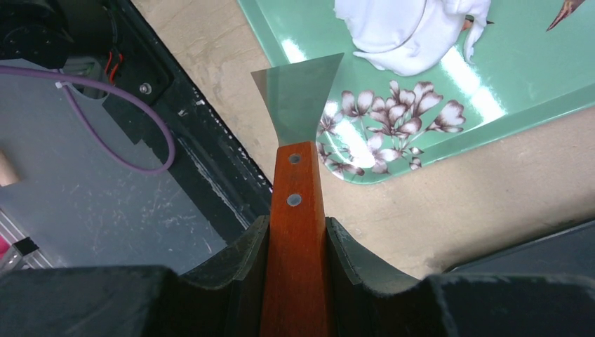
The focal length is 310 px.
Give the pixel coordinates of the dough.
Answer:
[403, 31]

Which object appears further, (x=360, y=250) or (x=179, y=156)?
(x=179, y=156)

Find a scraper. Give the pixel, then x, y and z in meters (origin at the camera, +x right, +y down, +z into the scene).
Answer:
[297,98], at (-0.004, -0.054, 0.224)

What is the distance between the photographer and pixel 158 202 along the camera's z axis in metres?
0.428

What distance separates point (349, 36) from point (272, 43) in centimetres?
7.4

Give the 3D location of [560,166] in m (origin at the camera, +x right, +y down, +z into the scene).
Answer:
(0.225, -0.005, 0.263)

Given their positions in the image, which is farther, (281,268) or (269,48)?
(269,48)

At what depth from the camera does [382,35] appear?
0.258m

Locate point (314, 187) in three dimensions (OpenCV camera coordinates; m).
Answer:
(0.005, 0.006, 0.138)

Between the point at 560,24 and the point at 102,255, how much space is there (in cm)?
66.6

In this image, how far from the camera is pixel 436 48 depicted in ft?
0.814

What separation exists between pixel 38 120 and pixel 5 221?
11.18 inches

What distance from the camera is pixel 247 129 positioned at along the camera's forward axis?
13.71 inches

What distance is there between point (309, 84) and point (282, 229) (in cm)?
15.2

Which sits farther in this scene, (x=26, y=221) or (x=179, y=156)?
(x=26, y=221)

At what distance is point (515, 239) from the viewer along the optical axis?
299mm

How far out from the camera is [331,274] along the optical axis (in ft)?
0.343

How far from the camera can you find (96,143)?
42.4 centimetres

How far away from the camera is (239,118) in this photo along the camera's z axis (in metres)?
0.346
